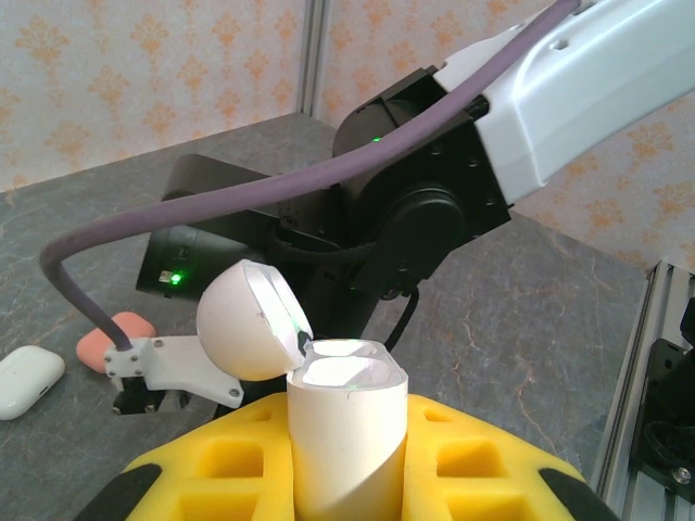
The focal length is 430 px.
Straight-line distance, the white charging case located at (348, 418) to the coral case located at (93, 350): 36 cm.
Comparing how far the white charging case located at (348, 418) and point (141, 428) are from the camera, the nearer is the white charging case located at (348, 418).
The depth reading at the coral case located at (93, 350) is 35 cm.
